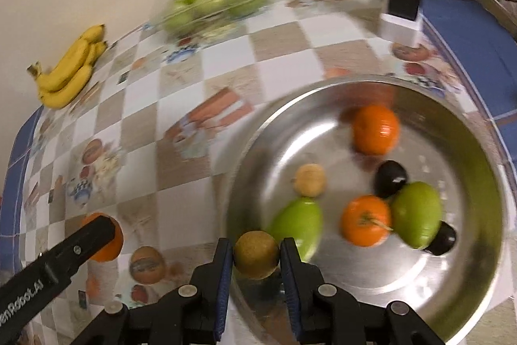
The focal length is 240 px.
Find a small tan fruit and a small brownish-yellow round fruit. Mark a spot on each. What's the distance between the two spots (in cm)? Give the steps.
Small tan fruit: pixel (309, 180), depth ≈ 17.9 cm
Small brownish-yellow round fruit: pixel (255, 253), depth ≈ 12.0 cm
Difference across the image ≈ 5.6 cm
Depth difference = 17.9 − 12.0 = 5.9 cm
Straight-line distance = √(difference across the image² + depth difference²) = √(5.6² + 5.9²) = 8.1 cm
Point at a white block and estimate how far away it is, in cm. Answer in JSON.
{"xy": [400, 31], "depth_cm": 19.4}
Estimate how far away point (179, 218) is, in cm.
22.8
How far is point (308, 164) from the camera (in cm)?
18.5
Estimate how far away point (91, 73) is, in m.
0.385
